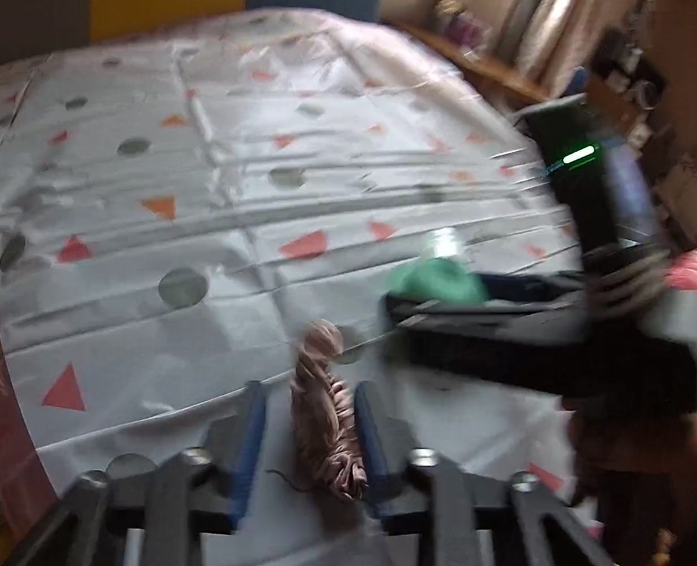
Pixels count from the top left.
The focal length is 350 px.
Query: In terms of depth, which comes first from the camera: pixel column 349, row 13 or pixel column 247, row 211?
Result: pixel column 247, row 211
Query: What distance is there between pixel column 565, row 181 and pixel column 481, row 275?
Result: approximately 0.140 m
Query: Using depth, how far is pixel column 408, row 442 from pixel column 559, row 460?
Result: approximately 0.190 m
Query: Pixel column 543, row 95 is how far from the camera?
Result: approximately 0.994 m
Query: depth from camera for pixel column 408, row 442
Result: approximately 0.083 m
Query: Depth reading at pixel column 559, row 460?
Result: approximately 0.189 m
